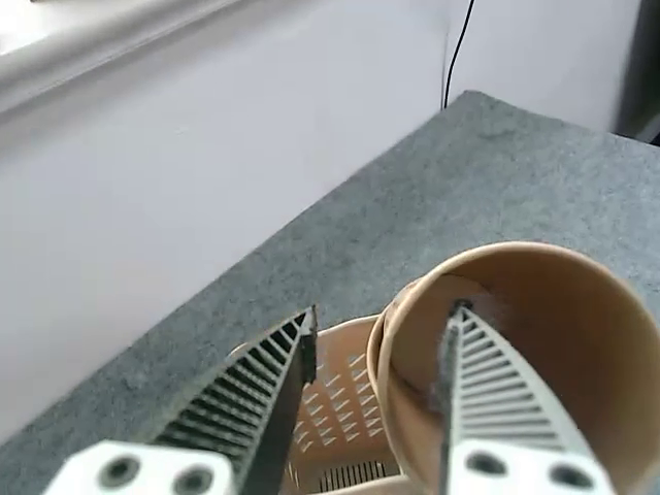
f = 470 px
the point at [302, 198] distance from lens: 58.3 cm
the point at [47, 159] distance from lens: 37.8 cm
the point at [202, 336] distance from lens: 42.7 cm
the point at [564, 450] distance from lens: 7.8 cm
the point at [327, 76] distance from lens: 52.5 cm
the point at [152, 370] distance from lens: 40.9 cm
